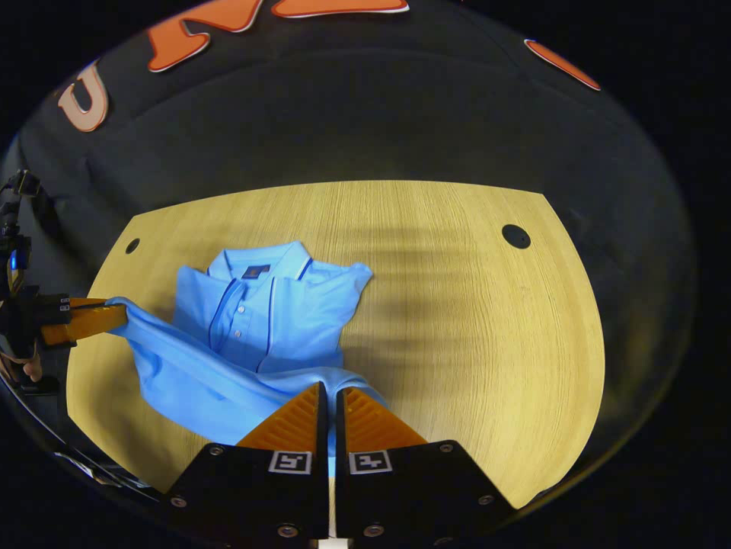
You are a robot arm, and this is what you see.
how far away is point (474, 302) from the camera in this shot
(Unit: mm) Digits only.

280

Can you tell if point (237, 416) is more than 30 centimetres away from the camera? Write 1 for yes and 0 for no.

0

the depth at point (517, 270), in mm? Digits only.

301

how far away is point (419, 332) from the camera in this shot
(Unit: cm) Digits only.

26.2

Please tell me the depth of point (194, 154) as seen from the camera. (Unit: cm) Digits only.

31.3

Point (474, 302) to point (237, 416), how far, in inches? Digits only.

12.0

